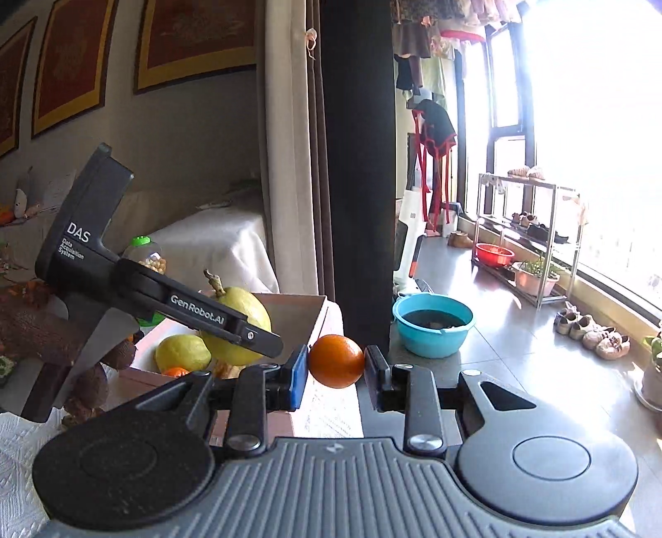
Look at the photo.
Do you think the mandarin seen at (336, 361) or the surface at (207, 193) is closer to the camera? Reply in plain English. The nearer one is the mandarin seen at (336, 361).
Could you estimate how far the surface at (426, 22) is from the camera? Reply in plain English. Close to 154.8 cm.
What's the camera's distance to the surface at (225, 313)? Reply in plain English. 17.8 cm, roughly.
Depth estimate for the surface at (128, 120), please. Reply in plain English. The camera is 111.9 cm from the surface at (128, 120).
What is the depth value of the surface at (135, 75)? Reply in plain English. It's 103.8 cm away.
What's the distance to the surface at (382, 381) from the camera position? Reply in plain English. It's roughly 9.8 cm from the lens.
